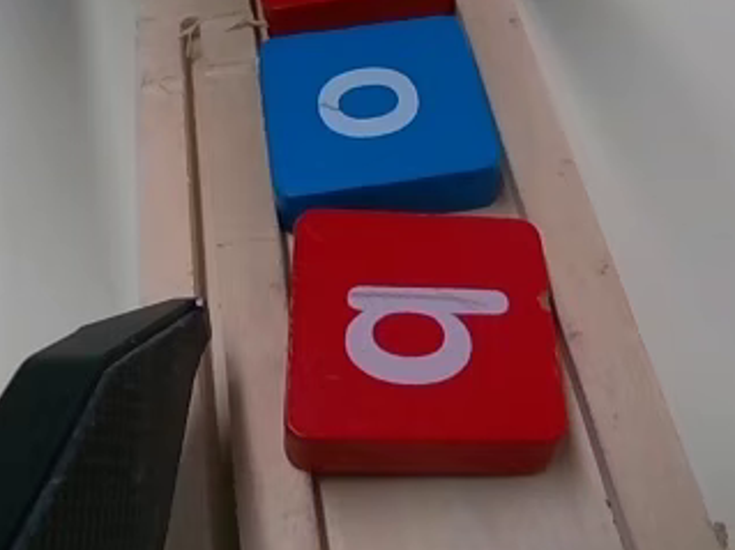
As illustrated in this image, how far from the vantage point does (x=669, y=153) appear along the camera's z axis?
0.136 m

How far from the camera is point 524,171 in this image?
120mm

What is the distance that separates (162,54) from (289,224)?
1.62 inches

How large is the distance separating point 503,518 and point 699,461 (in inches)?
1.18

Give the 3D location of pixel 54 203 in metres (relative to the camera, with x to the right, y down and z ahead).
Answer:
(-0.047, -0.011, 0.139)

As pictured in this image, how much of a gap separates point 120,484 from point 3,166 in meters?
0.084

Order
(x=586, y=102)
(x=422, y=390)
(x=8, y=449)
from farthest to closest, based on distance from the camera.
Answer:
(x=586, y=102) → (x=422, y=390) → (x=8, y=449)

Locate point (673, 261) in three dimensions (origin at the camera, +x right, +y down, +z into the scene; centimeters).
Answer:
(4.3, -0.2, 12.6)

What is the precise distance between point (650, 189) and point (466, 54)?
3.5cm

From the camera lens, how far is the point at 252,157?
12.5cm

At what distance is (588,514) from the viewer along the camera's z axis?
0.096m

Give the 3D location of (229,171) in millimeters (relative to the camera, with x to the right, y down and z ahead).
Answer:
(-19, -14, 124)

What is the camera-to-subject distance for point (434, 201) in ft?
0.373

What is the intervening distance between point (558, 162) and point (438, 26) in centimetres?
2.6

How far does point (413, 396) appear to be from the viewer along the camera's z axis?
3.72 inches

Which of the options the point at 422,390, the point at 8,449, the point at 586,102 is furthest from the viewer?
the point at 586,102

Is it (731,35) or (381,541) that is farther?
(731,35)

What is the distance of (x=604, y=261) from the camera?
11.2 cm

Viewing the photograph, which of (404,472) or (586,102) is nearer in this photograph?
(404,472)

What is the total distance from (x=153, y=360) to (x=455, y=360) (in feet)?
0.103

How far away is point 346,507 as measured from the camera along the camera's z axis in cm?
9.7

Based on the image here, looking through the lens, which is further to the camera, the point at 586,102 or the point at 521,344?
the point at 586,102

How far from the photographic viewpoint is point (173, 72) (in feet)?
0.445
